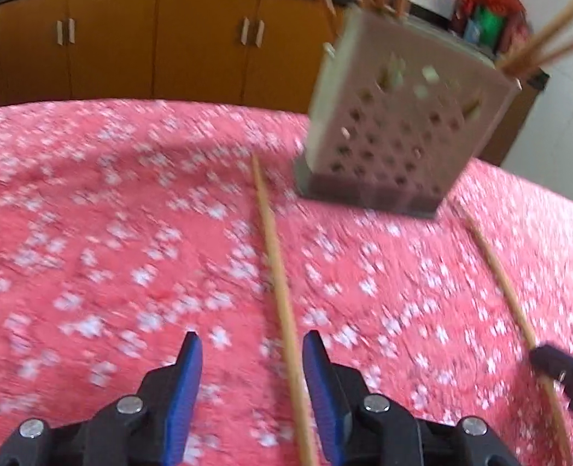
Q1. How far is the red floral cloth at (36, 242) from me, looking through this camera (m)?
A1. 0.159 m

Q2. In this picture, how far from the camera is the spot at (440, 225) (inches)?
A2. 10.7 in

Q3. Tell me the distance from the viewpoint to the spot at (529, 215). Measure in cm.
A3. 36.2 cm

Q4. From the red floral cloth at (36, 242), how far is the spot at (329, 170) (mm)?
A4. 199 mm

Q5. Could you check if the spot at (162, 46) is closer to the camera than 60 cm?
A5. no

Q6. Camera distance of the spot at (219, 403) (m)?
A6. 0.129 m

